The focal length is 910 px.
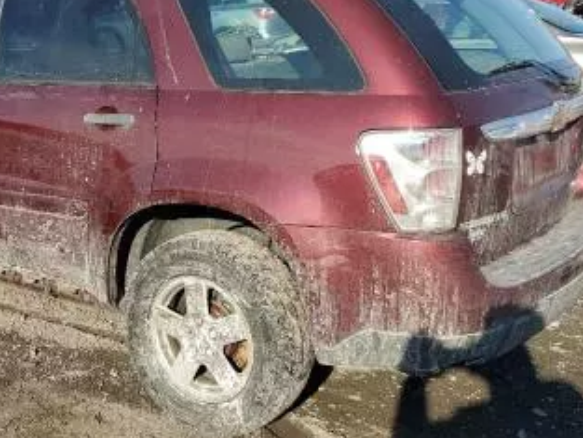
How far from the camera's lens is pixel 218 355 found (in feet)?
10.9

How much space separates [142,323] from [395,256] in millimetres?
1051

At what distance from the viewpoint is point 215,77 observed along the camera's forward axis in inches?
125

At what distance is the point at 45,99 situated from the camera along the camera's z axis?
3.52m

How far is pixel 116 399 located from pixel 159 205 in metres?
0.91

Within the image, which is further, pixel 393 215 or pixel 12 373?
pixel 12 373

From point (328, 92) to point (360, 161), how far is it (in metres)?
0.27

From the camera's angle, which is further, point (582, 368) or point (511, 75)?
point (582, 368)

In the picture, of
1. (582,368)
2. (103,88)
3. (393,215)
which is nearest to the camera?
(393,215)

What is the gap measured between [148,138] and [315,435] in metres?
1.26

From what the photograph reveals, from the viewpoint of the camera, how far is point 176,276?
328 centimetres

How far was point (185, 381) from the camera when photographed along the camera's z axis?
339 centimetres

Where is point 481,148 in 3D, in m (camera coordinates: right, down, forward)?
(0.59, -0.22, 2.95)

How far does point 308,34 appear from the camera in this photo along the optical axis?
308cm

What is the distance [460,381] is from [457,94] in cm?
147

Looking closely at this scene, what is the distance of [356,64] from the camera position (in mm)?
2971

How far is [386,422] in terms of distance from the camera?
11.7ft

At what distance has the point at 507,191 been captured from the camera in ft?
10.3

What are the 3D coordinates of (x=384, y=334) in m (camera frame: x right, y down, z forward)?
(0.30, 0.37, 3.00)

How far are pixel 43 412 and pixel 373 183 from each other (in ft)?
5.36

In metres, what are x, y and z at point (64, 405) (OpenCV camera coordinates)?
(-0.91, 0.75, 3.57)

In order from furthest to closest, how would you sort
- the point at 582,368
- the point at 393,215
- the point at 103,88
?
1. the point at 582,368
2. the point at 103,88
3. the point at 393,215

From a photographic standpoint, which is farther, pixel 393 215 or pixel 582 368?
pixel 582 368
